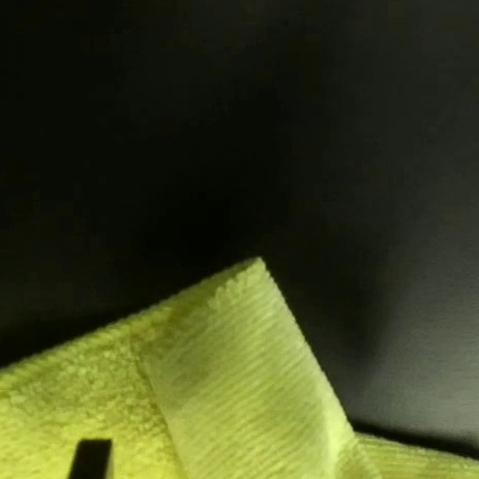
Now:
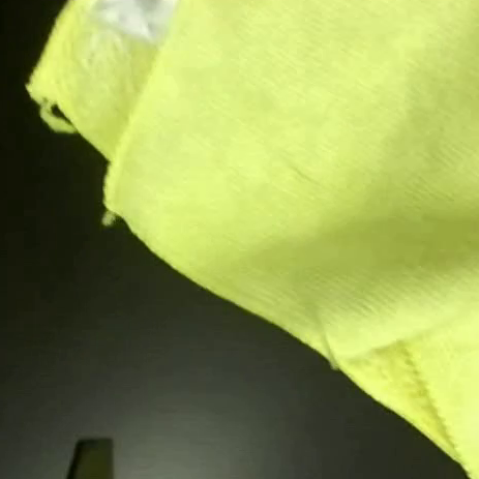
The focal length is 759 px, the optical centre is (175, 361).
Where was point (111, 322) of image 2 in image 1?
out of view
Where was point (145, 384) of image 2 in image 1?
out of view
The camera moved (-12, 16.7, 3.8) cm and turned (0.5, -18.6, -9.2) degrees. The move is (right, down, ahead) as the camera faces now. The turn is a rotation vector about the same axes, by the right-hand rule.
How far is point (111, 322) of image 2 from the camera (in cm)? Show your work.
Same point in image 1: out of view, so can't triangulate
Depth by eye ≈ 26.0 cm
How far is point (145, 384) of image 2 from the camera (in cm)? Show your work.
Same point in image 1: out of view, so can't triangulate
Depth by eye ≈ 26.0 cm
